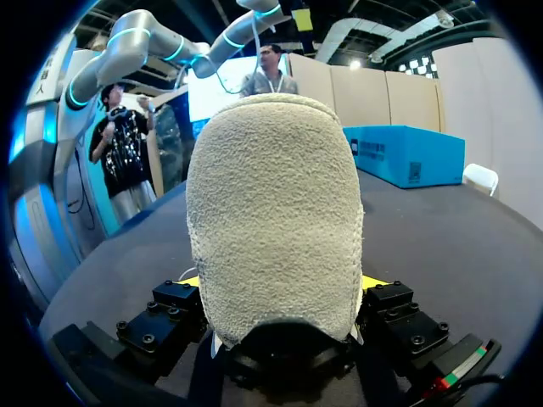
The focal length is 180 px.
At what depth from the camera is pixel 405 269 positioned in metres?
0.133

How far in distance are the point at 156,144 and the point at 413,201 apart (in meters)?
2.782

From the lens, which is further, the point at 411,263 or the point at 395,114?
the point at 395,114

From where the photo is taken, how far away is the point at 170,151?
1.947 m

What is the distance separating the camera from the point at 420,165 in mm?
314

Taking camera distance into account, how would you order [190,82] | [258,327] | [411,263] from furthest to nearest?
[190,82]
[411,263]
[258,327]

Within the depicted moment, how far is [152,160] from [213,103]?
4.438 ft

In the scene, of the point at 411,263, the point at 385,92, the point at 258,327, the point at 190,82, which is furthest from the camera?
the point at 385,92

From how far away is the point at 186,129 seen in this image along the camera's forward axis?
1.840 metres

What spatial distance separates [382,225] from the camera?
0.695 ft

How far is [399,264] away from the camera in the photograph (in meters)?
0.140

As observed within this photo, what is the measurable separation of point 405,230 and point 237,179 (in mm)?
224

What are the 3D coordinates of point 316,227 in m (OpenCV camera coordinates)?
(0.010, 0.006, 0.053)

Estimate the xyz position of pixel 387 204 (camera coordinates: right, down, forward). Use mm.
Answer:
(176, -7, 268)

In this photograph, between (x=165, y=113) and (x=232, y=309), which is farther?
(x=165, y=113)

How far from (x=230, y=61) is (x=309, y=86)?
0.916 m

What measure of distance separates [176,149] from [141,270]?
2317 millimetres

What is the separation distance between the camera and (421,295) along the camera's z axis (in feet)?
0.331

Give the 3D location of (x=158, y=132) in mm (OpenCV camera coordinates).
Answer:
(-1744, -1059, 1873)

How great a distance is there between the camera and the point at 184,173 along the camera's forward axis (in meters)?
2.017

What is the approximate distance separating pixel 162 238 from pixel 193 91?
6.132 ft

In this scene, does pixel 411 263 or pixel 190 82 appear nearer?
pixel 411 263

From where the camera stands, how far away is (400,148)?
31.7cm
